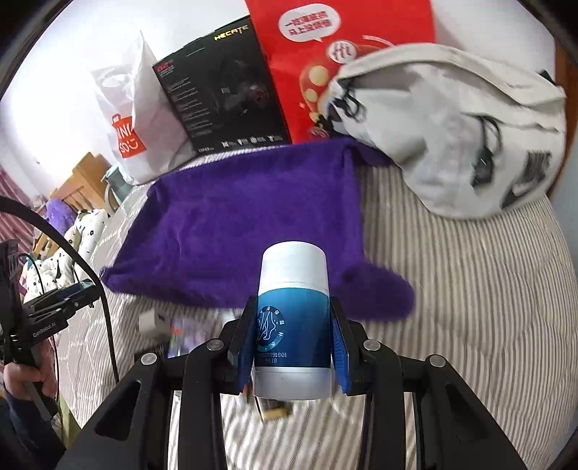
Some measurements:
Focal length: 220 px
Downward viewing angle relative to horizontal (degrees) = 50
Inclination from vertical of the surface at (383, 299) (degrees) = 38
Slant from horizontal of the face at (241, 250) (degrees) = 0
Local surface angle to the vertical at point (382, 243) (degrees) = 90
